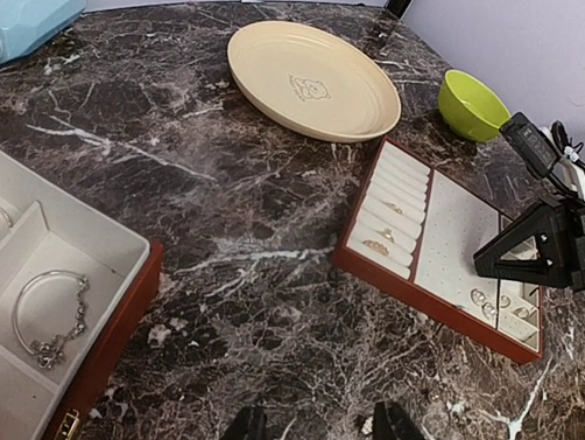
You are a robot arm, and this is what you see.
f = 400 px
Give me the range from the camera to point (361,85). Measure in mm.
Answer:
448
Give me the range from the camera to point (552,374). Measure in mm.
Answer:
316
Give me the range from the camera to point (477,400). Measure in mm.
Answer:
276
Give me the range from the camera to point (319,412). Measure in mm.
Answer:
236
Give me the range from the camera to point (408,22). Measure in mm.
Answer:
749
